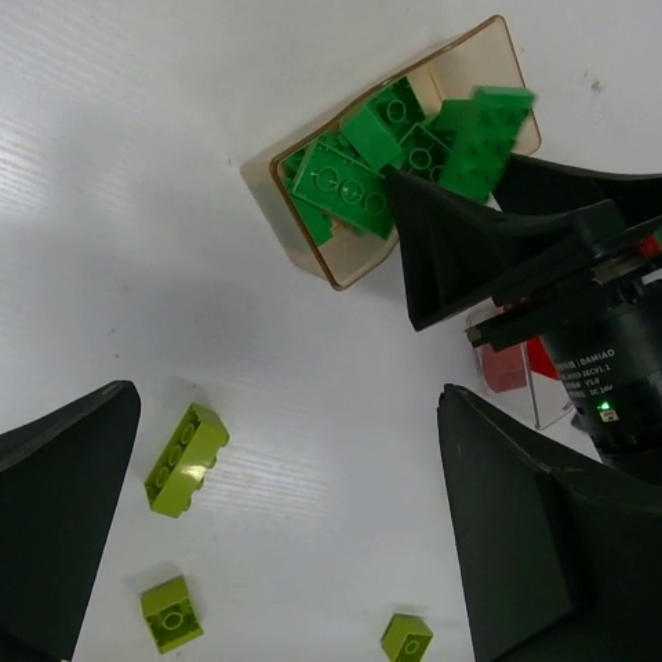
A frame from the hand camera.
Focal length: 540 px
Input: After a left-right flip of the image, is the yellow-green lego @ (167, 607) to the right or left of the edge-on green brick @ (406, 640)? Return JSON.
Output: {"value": "right"}
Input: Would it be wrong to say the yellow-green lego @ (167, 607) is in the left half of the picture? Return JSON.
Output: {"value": "no"}
